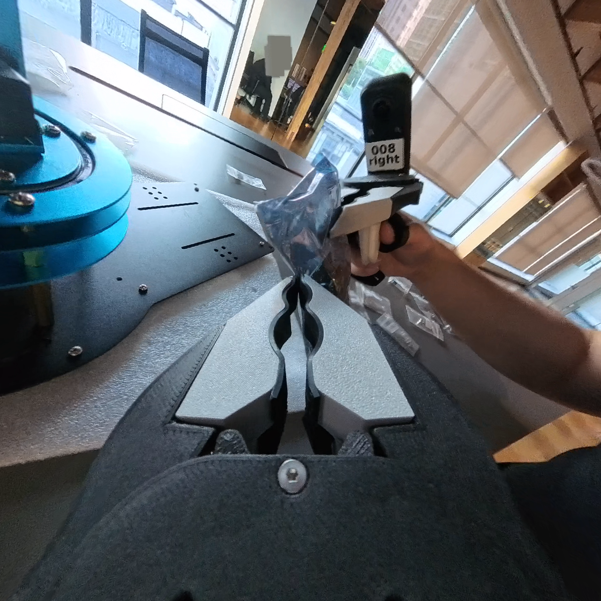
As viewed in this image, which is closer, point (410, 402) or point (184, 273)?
point (410, 402)

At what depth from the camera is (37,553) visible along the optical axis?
9.0 cm

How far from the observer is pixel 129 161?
0.865 ft

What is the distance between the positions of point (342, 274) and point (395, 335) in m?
0.168

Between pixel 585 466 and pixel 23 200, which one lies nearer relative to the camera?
pixel 23 200

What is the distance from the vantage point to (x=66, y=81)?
31.1 cm

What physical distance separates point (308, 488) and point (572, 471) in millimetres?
308

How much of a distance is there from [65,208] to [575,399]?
51.9cm

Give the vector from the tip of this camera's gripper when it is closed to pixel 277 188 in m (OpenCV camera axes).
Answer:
(-0.042, -0.189, 0.305)

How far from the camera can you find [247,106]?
11.485 ft

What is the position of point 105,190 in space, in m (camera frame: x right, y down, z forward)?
(-0.088, -0.050, 0.113)

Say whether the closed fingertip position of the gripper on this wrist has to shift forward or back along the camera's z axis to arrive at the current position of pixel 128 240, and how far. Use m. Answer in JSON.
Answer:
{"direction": "forward", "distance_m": 0.039}

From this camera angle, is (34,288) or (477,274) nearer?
(34,288)

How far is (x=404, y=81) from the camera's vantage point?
21.3 centimetres

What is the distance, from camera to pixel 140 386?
138mm

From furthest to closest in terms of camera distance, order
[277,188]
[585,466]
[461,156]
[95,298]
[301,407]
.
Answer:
1. [461,156]
2. [277,188]
3. [585,466]
4. [301,407]
5. [95,298]

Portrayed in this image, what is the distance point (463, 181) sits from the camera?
470.4 centimetres

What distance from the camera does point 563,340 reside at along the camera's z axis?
0.312 m

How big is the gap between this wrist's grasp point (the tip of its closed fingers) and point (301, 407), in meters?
0.095

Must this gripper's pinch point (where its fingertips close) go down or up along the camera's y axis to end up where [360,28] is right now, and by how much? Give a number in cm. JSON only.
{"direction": "up", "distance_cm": 294.1}

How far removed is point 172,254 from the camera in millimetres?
206

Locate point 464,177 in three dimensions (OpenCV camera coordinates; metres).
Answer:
(3.017, -2.258, 4.634)

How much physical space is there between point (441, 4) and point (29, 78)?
428.3cm

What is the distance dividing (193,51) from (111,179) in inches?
98.43

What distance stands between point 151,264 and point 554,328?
45.0 centimetres

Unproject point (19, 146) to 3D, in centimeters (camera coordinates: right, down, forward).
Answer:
(-11.2, -6.1, 10.1)

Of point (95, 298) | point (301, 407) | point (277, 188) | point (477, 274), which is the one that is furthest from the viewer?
point (277, 188)
